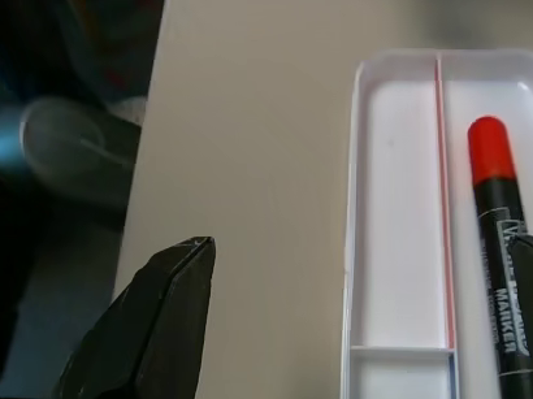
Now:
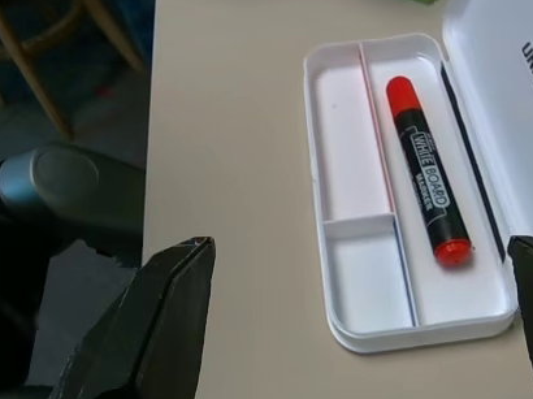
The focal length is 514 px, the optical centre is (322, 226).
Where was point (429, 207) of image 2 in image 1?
[510, 348]
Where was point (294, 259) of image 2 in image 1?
[308, 385]
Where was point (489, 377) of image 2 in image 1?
out of view
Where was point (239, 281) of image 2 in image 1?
out of view
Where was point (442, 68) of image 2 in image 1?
out of view
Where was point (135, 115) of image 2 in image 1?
hidden
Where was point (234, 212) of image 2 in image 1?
[237, 295]
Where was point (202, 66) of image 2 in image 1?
[222, 56]
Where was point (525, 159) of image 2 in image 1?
out of view
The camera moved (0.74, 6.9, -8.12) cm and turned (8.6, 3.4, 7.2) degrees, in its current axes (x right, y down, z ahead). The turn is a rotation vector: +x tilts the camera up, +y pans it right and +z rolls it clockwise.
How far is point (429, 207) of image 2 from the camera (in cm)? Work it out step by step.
Same point in image 1: (510, 348)
Lens distortion: small
Without the rotation = (510, 348) rotated by (-8.6, -3.4, -7.2) degrees = (503, 406)
Shift in y = 406 - 207 = 199 px
Pixels from centre = 406 - 226 = 180 px
Depth = (focal length * move down - pixels from centre * move ahead) / shift = (514 * 6.9 - 180 * (-8.12)) / 199 = (3546.6 - (-1461.6)) / 199 = 5008.2 / 199 = 25.2 cm
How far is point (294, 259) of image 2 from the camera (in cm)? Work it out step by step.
Same point in image 1: (308, 385)
Lens distortion: small
Without the rotation = (308, 385) rotated by (-8.6, -3.4, -7.2) degrees = (302, 477)
Shift in y = 477 - 259 = 218 px
Pixels from centre = 477 - 226 = 251 px
Depth = (focal length * move down - pixels from centre * move ahead) / shift = (514 * 6.9 - 251 * (-8.12)) / 218 = (3546.6 - (-2038.12)) / 218 = 5584.72 / 218 = 25.6 cm
